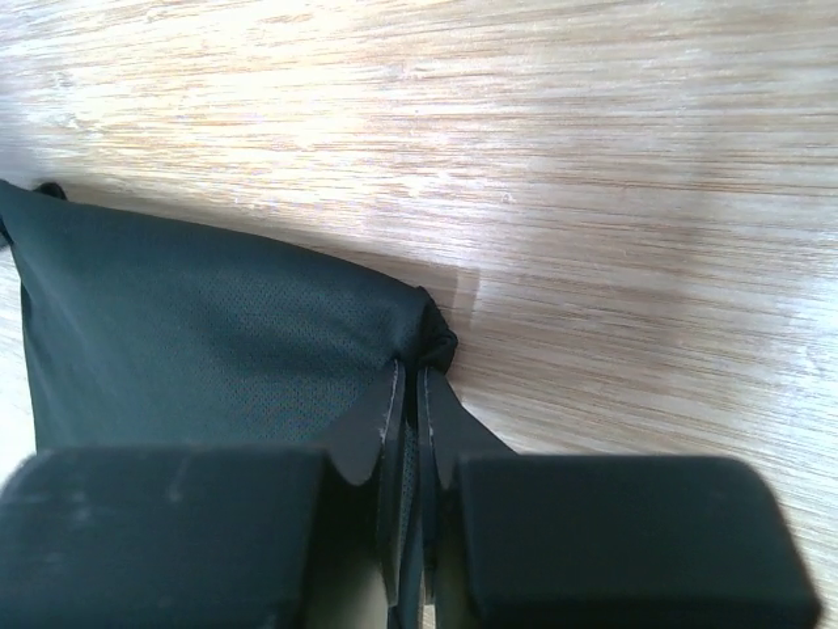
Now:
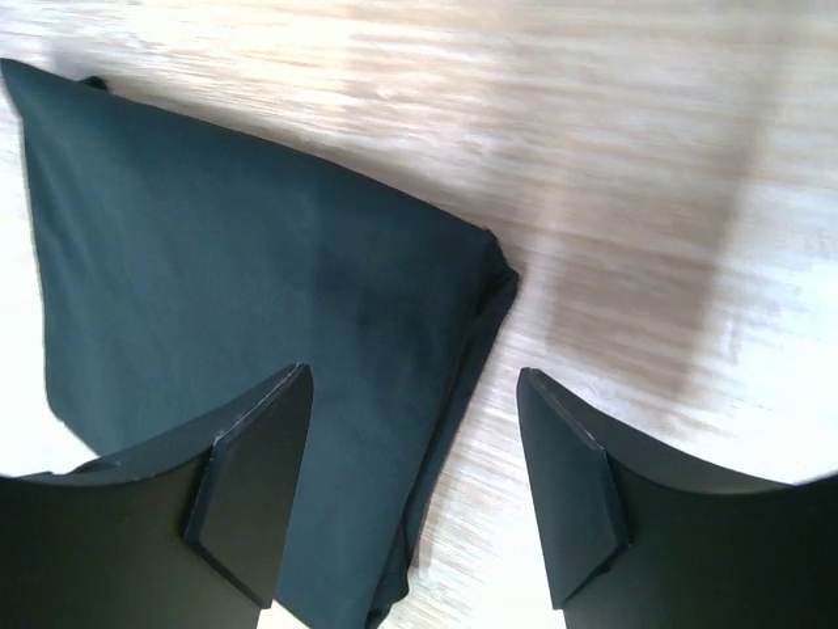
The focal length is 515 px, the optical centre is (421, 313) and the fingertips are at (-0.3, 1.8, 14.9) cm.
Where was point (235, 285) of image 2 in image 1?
[183, 370]
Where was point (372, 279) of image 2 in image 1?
[317, 352]
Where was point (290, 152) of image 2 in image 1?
[213, 231]
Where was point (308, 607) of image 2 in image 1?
out of view
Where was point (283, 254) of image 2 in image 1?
[224, 340]
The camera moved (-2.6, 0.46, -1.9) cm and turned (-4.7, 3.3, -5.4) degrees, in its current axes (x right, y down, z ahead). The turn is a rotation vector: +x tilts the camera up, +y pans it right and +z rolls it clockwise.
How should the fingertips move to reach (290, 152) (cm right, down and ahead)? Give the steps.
Match in image 1: (213, 231)
Lens distortion: small
With the camera's turn undone = (213, 231) rotated by (4.7, -3.3, 5.4) degrees = (185, 163)
Shift in x = 185 − 290 = -105 px
Pixels from centre = 185 − 421 = -236 px
Depth = (focal length × move right − pixels from centre × move ahead) / shift = (515 × (-2.6) − (-236) × (-1.9)) / (-105) = (-1339 − 448.4) / (-105) = -1787.4 / (-105) = 17.0 cm
Right of the camera = (x − centre x) × depth / focal length = (290 − 421) × 17.0 / 515 = -4.3 cm
Down from the camera = (y − centre y) × depth / focal length = (152 − 313) × 17.0 / 515 = -5.3 cm
Offset = (right, down, depth) − fingertips = (-4.3, -5.3, 17.0) − (-0.3, 1.8, 14.9) = (-4.0, -7.1, 2.1) cm
If I closed now, would that point be between the fingertips? no
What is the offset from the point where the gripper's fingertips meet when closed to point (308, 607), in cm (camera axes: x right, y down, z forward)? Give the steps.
Match in image 1: out of view, so can't triangulate
Depth ≈ 22.4 cm
Right of the camera = (x − centre x) × depth / focal length = (308 − 421) × 22.4 / 515 = -4.9 cm
Down from the camera = (y − centre y) × depth / focal length = (607 − 313) × 22.4 / 515 = 12.8 cm
Offset = (right, down, depth) − fingertips = (-4.9, 12.8, 22.4) − (-0.3, 1.8, 14.9) = (-4.6, 11.0, 7.5) cm
If I closed now, would that point be between the fingertips? no
